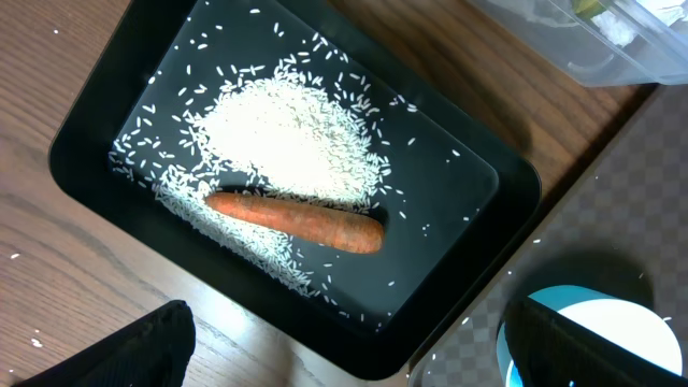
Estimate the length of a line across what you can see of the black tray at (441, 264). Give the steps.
True span ≈ 27.4 cm
Edges: (109, 43), (484, 282)
Span in pixels = sqrt((484 - 109)^2 + (282 - 43)^2) = 445 px
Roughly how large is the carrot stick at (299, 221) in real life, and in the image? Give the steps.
True span ≈ 12.9 cm
Edges: (205, 201), (382, 239)
Span in pixels = sqrt((382 - 205)^2 + (239 - 201)^2) = 181 px
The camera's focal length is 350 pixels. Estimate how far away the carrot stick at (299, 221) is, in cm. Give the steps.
Depth = focal length * true span / span in pixels = 350 * 12.9 / 181 = 24.9 cm
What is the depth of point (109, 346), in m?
0.07
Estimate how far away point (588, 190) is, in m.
0.26
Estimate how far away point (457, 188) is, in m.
0.26
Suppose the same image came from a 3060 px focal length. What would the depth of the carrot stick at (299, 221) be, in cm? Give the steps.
Depth = focal length * true span / span in pixels = 3060 * 12.9 / 181 = 218.1 cm
